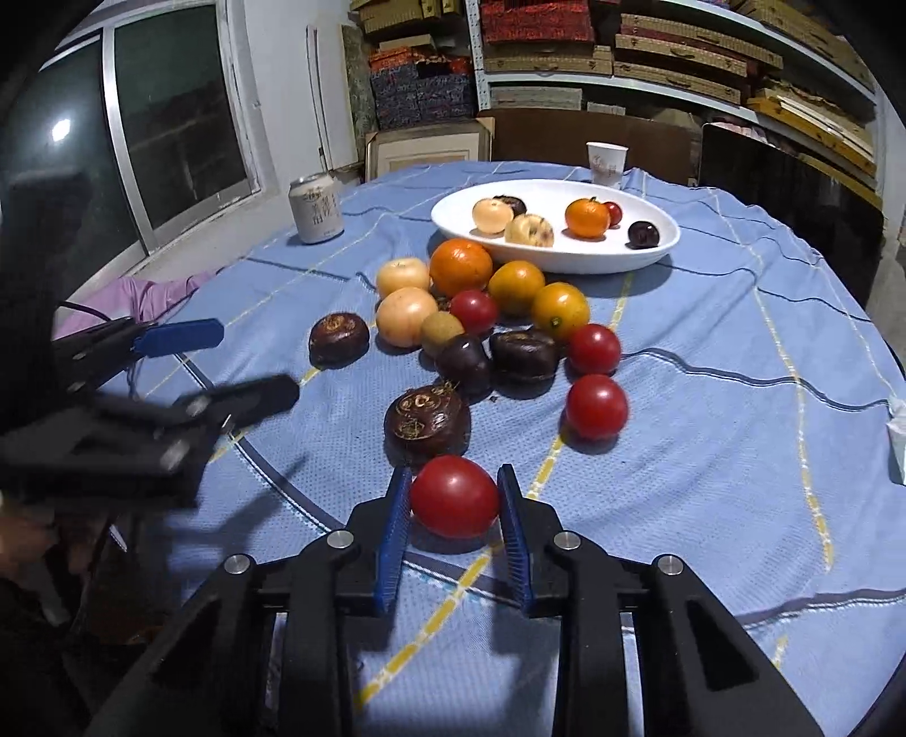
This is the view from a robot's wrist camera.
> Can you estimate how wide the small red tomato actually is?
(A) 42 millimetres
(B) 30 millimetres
(B)
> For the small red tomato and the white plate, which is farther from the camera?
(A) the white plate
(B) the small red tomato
(A)
